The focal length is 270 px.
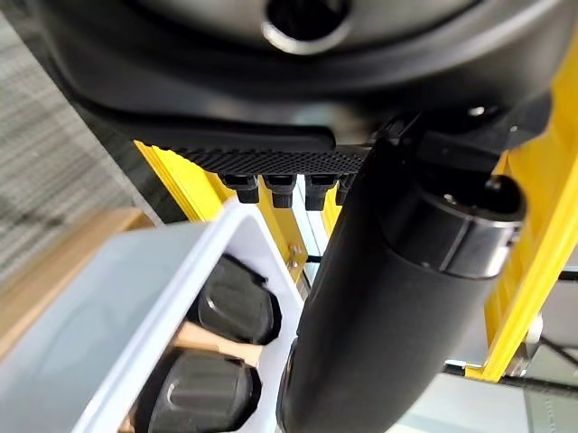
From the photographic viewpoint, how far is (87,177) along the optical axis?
0.676 m

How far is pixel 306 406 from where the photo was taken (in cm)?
8.6

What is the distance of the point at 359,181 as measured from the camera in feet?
0.214

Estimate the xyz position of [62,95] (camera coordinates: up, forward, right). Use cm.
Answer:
(30.5, 62.0, -55.1)

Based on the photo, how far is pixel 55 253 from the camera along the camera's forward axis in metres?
0.533

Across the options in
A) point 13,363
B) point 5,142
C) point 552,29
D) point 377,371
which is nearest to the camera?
point 552,29

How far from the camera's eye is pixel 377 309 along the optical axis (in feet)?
0.214

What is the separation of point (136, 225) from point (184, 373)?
317 mm

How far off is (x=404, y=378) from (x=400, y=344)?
0.013 m

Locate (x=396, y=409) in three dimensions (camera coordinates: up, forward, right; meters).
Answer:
(-0.052, 0.080, 0.026)

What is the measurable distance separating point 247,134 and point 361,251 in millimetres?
36

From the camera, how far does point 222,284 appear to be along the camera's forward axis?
489 mm

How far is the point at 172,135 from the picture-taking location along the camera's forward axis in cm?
6.1

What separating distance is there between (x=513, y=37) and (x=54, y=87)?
86.6cm

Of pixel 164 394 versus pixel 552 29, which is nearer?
pixel 552 29

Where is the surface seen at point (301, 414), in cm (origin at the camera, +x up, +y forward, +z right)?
(-6.0, 8.9, -0.1)

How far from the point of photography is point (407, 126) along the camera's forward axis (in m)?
0.057

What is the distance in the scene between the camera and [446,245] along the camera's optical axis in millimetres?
56

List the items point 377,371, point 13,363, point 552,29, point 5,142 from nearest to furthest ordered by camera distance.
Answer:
point 552,29
point 377,371
point 13,363
point 5,142

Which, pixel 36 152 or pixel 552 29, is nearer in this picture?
pixel 552 29

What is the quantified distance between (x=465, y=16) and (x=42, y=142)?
82.6cm

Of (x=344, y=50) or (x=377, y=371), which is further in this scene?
(x=377, y=371)

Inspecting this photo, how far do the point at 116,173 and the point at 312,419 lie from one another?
33.61 inches
